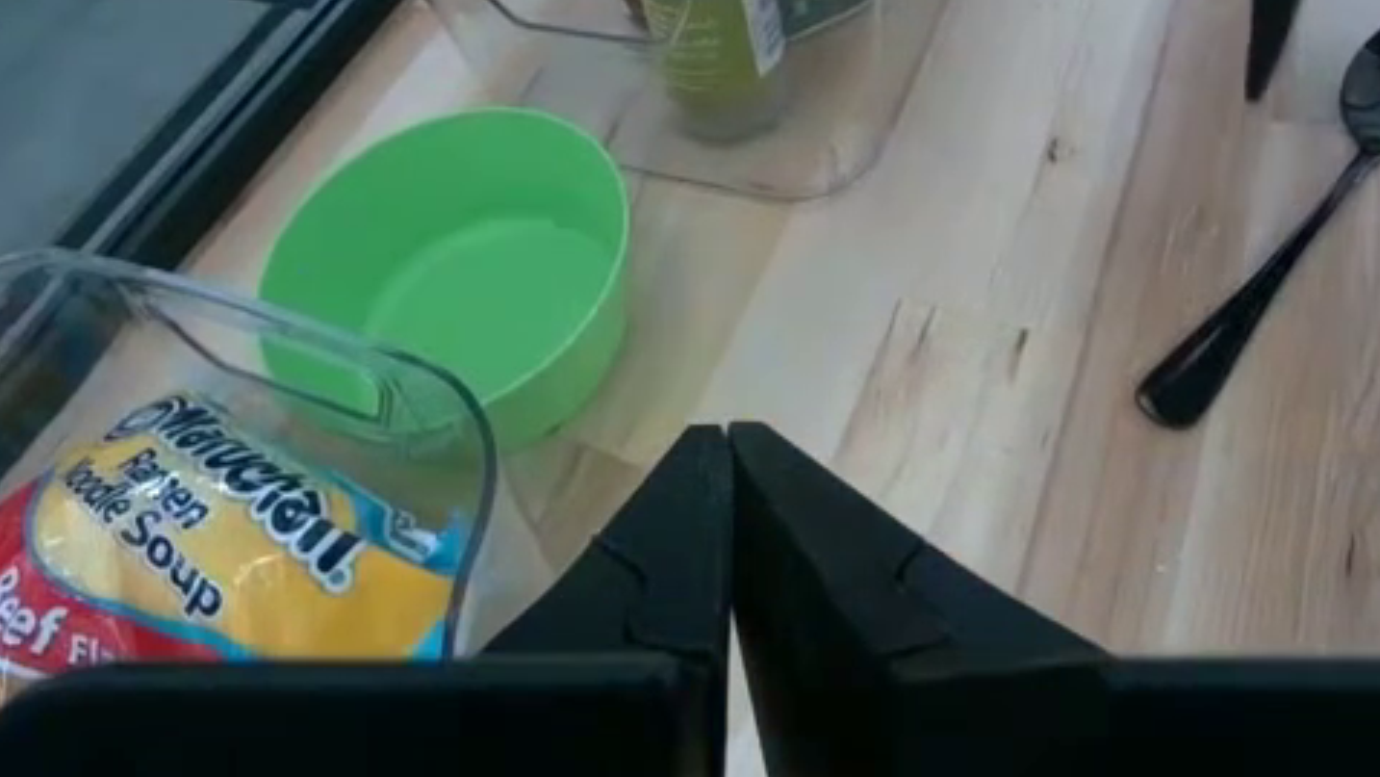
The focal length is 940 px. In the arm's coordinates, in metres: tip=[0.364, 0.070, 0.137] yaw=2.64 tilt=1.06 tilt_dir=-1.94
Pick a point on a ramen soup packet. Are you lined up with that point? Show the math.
Ramen soup packet: at (215, 561)
Where the gripper would land if it went straight down: (843, 763)
Offset right in the image ≈ -0.110 m
Offset up in the image ≈ 0.021 m
Image right, in the arm's axes = (cos(yaw), sin(yaw)) = (cos(2.64), sin(2.64)) = (-0.877, 0.481)
Image up, in the arm's axes = (-sin(yaw), cos(yaw)) = (-0.481, -0.877)
Move = offset right · image right + offset up · image up = -0.110 · (-0.877, 0.481) + 0.021 · (-0.481, -0.877) = (0.086, -0.071) m
Target = tip + move = (0.364, 0.070) + (0.086, -0.071) = (0.450, -0.001) m
Length of the move = √(0.086² + (-0.071)²) = 0.112 m
Lined up (within 0.02 m)? 0.112 ≥ 0.02, so no
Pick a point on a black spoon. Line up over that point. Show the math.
Black spoon: at (1338, 200)
Where the gripper would land if it went straight down: (843, 763)
Offset right in the image ≈ 0.164 m
Offset up in the image ≈ 0.140 m
Image right, in the arm's axes = (cos(yaw), sin(yaw)) = (cos(2.64), sin(2.64)) = (-0.877, 0.481)
Image up, in the arm's axes = (-sin(yaw), cos(yaw)) = (-0.481, -0.877)
Move = offset right · image right + offset up · image up = 0.164 · (-0.877, 0.481) + 0.140 · (-0.481, -0.877) = (-0.211, -0.044) m
Target = tip + move = (0.364, 0.070) + (-0.211, -0.044) = (0.153, 0.026) m
Length of the move = √((-0.211)² + (-0.044)²) = 0.216 m
Lined up to begin with (within 0.02 m)? 0.216 ≥ 0.02, so no
